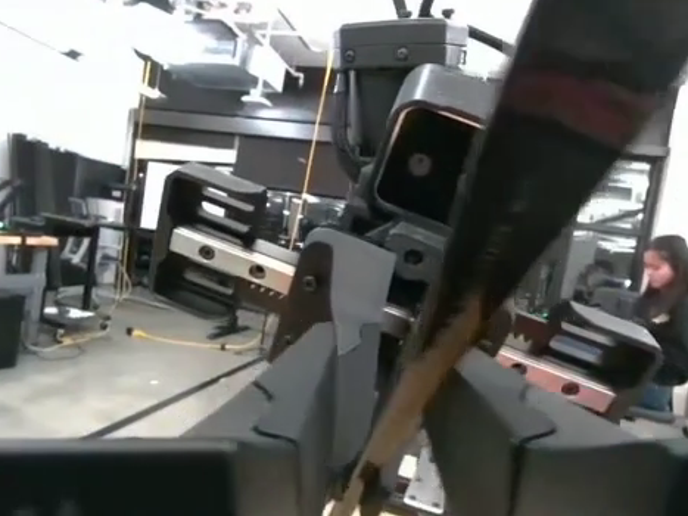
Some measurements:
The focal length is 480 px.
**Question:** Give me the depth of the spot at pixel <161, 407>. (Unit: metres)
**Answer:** 2.80 m

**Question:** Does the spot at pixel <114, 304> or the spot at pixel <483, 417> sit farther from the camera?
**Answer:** the spot at pixel <114, 304>

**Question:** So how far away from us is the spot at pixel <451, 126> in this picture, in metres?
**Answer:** 0.17 m

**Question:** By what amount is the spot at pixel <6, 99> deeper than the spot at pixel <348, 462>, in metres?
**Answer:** 3.75 m

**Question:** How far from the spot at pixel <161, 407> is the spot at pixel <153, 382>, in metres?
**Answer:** 0.40 m

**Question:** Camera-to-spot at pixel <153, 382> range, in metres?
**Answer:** 3.15 m

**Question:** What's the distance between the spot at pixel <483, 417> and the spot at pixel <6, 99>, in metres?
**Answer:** 4.91 m

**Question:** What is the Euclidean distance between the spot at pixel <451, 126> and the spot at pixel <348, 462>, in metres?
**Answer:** 0.11 m

